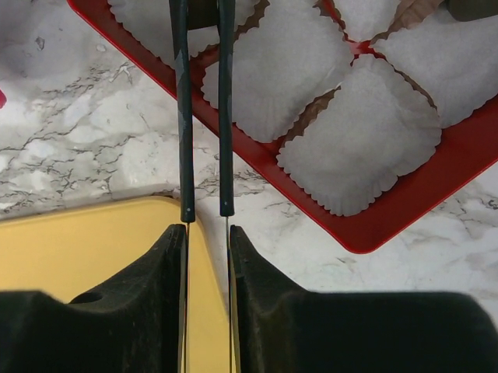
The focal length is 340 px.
In this picture, how far from the camera is the tray at column 478, row 140, in cm? Reply in plain English. -> About 17.0 cm from the camera.
In gripper-forward terms, how far away is the marble at column 75, row 148 from the tips, in cm? Reply in plain English. -> Estimated 9.8 cm.
How far is the marble at column 75, row 148 laterally from where the fingertips are, in cm? Reply in plain English. -> Approximately 10.0 cm left.
